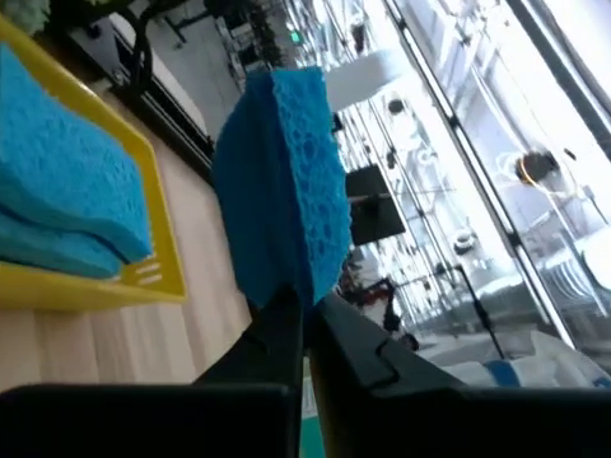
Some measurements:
1. Locate the small yellow tray and estimate the distance from the camera (feet).
(51, 286), 0.4 ft
2. Let me know the depth of pixel (437, 43). In feet, please.
The depth is 13.9 ft.
3. Find a blue sponge. Give the pixel, then the depth in feet.
(285, 180), 0.3 ft
4. Range to pixel (477, 76) (feet)?
Close to 12.9 ft.
